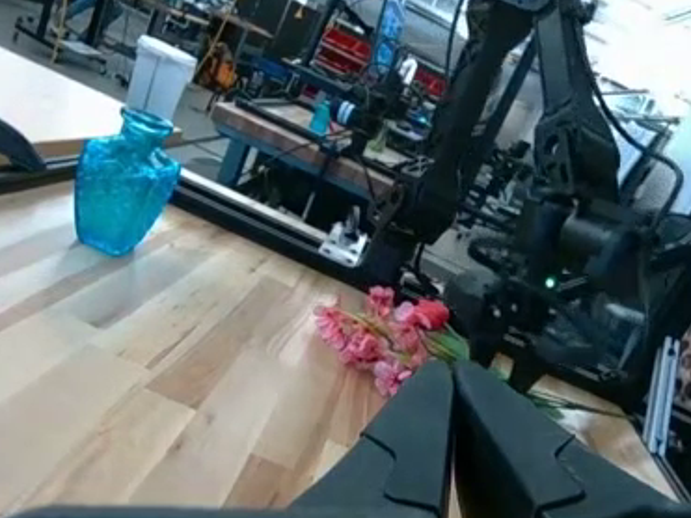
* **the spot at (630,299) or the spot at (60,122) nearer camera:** The spot at (630,299)
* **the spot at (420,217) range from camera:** 72.8 cm
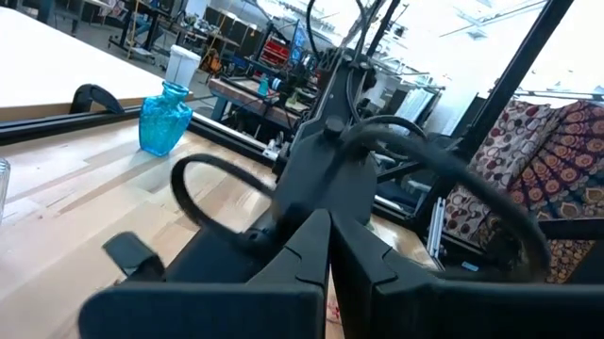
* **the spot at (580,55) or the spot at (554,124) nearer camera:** The spot at (554,124)
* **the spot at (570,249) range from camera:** 202.2 cm
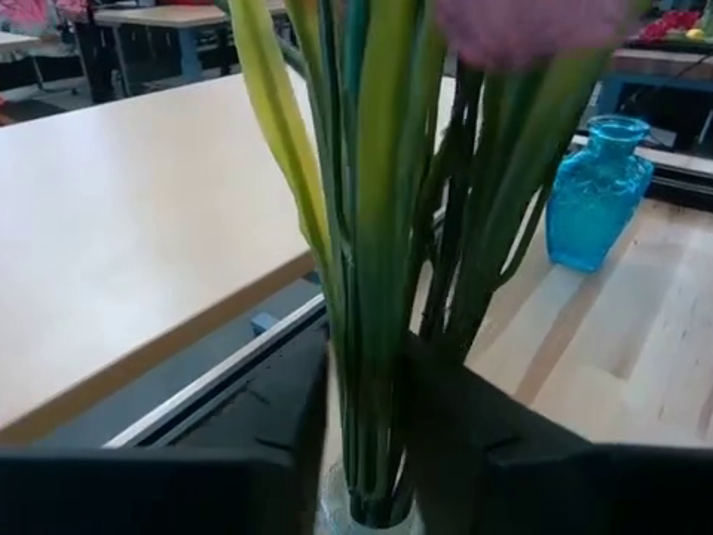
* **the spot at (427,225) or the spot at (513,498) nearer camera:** The spot at (513,498)
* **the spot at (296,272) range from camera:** 47.6 cm
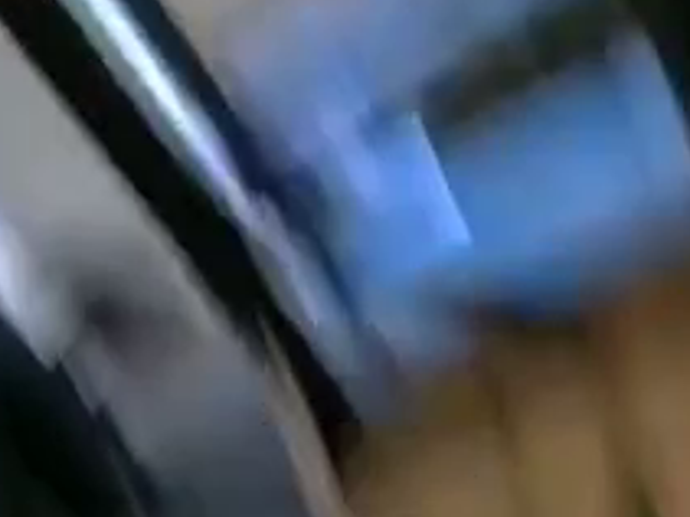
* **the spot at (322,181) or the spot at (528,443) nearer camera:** The spot at (528,443)
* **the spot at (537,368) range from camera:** 69.1 cm
